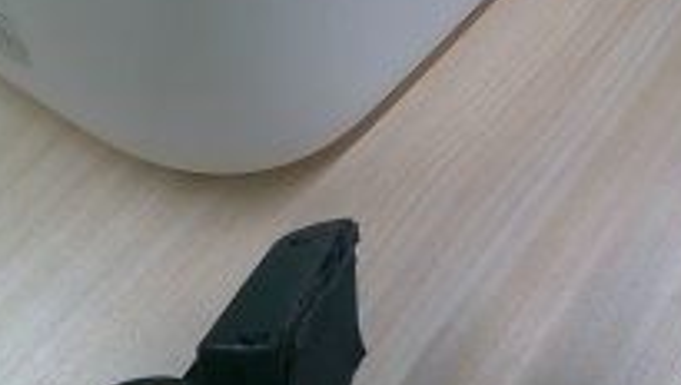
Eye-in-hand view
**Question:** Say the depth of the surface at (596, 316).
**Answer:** 126 millimetres

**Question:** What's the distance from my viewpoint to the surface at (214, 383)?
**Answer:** 67 millimetres

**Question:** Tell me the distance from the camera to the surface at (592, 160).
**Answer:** 143 millimetres

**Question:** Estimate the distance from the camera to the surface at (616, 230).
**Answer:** 135 millimetres

